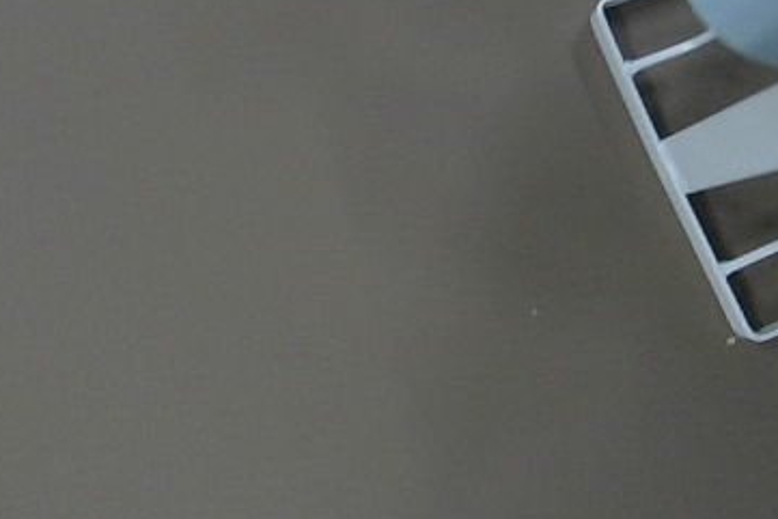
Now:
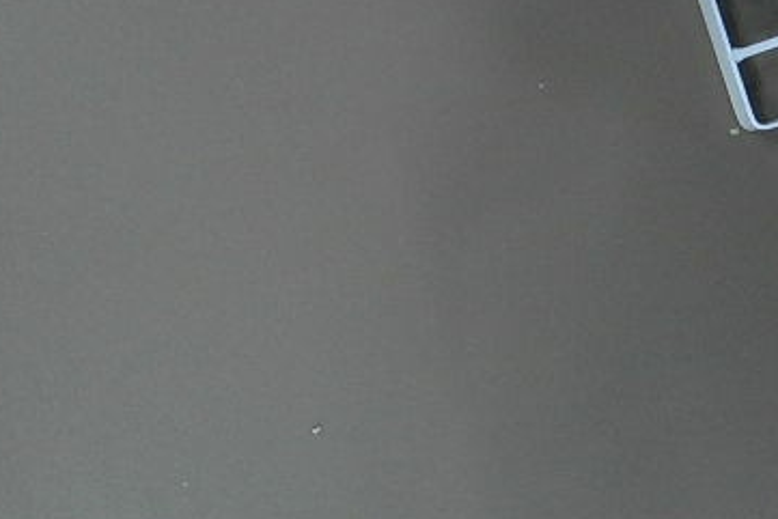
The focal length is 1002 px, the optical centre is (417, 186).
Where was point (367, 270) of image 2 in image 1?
out of view
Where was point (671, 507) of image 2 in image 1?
out of view
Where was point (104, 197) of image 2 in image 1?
[110, 474]
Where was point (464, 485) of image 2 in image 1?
out of view
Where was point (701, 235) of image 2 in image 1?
[714, 450]
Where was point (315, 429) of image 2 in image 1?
out of view
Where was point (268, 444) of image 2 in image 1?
out of view
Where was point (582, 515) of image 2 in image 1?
out of view
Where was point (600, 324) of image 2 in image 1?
out of view
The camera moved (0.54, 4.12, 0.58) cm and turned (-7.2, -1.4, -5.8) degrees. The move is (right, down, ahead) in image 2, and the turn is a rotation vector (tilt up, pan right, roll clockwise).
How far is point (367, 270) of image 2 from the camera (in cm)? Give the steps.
Match in image 1: out of view, so can't triangulate
Estimated depth ≈ 35.6 cm
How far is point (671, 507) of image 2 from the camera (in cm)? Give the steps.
Match in image 1: out of view, so can't triangulate
Estimated depth ≈ 35.6 cm
